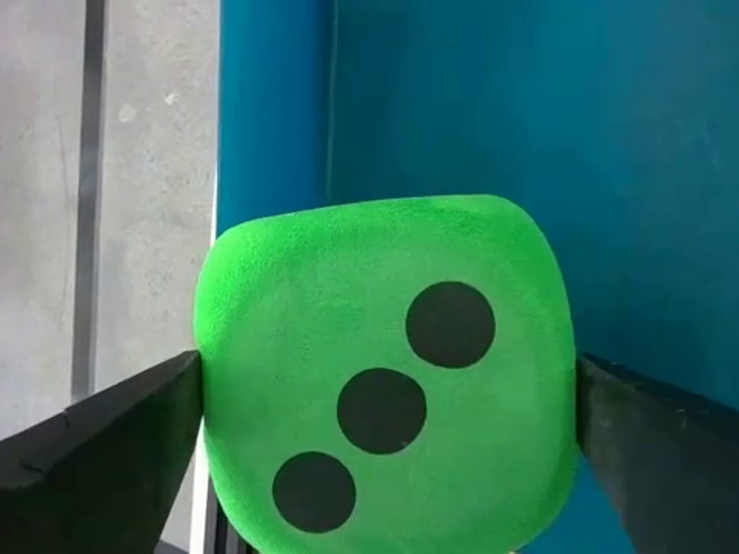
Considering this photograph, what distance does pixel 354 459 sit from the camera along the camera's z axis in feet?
0.326

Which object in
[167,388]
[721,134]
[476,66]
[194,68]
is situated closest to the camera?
[167,388]

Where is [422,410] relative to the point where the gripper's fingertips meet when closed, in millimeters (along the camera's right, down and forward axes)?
(7, 6, -11)

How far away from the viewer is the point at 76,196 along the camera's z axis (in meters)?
1.426

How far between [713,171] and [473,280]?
0.119 meters

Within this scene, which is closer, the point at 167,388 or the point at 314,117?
the point at 167,388

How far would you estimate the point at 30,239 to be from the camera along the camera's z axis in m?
1.509

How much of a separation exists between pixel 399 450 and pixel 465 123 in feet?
0.433

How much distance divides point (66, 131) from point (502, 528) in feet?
5.512

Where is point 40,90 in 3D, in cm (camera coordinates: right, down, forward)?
(-99.5, -56.6, 144.4)

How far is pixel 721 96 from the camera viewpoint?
16.4cm

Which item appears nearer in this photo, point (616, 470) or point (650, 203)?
point (616, 470)

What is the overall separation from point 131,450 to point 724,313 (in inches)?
7.08

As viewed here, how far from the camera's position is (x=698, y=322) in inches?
6.74

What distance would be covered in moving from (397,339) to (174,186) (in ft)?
4.345

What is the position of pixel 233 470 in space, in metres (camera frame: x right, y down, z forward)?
(-0.028, 0.039, 0.100)

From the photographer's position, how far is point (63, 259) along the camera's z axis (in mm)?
1463

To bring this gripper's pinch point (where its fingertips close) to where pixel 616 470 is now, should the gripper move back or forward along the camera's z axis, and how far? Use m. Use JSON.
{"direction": "back", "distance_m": 0.019}

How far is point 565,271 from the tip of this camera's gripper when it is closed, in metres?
0.102

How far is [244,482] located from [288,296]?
0.039 metres

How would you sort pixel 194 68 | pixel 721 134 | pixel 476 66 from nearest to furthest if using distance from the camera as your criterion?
1. pixel 721 134
2. pixel 476 66
3. pixel 194 68

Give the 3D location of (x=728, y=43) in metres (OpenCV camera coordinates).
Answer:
(0.112, -0.073, 0.162)

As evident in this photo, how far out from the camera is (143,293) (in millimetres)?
1356

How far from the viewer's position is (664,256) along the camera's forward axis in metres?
0.173

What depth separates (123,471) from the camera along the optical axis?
71 millimetres

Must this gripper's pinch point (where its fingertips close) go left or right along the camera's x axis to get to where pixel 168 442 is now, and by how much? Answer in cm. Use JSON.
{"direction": "left", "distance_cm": 3.9}
